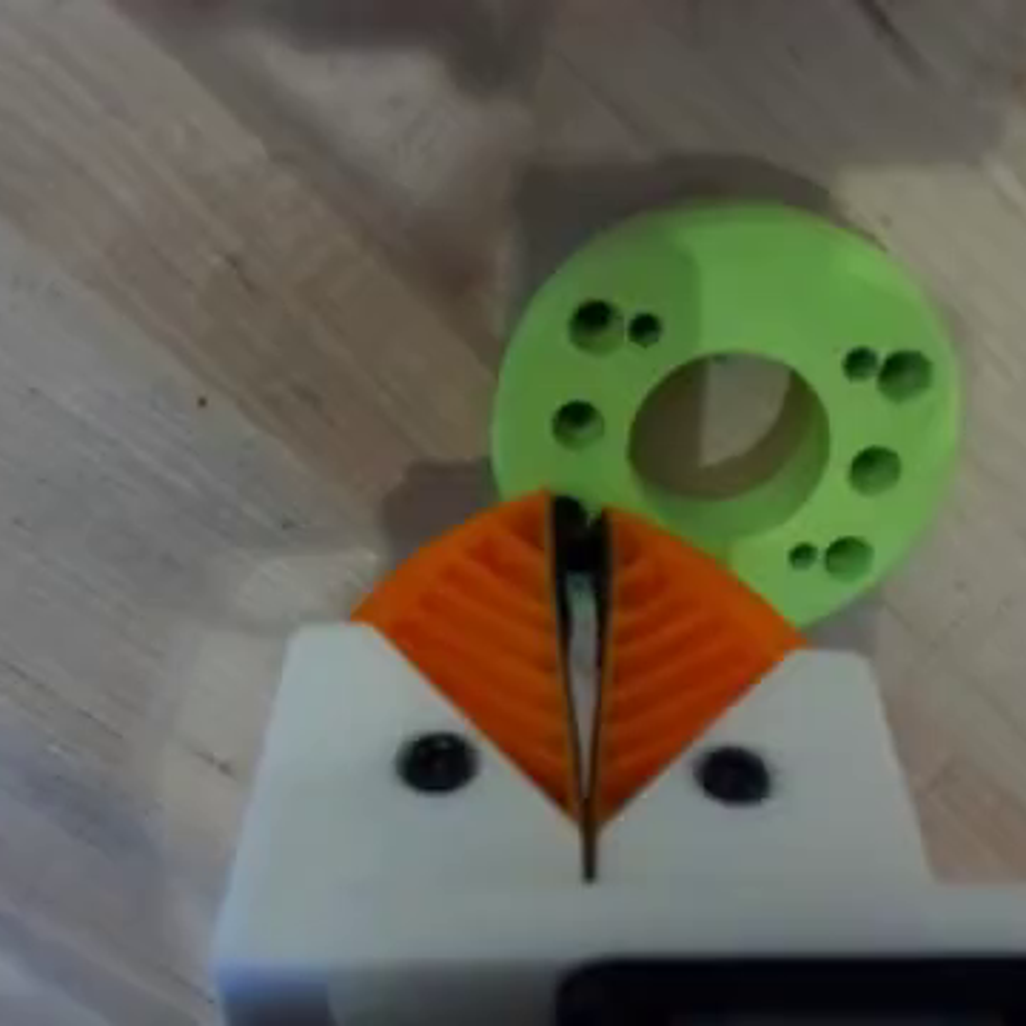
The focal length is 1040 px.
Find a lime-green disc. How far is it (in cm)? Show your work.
Position in the image: (731, 280)
Edge pixels: (532, 300), (947, 481)
Size in the image = √((947 − 532)² + (481 − 300)²) = 453 px
Real size ≈ 8.8 cm
Depth = focal length × real size / size in the image = 1040 × 8.8 / 453 = 20.2 cm
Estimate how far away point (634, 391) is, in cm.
19.3
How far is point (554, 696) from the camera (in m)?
0.16
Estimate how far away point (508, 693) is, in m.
0.15
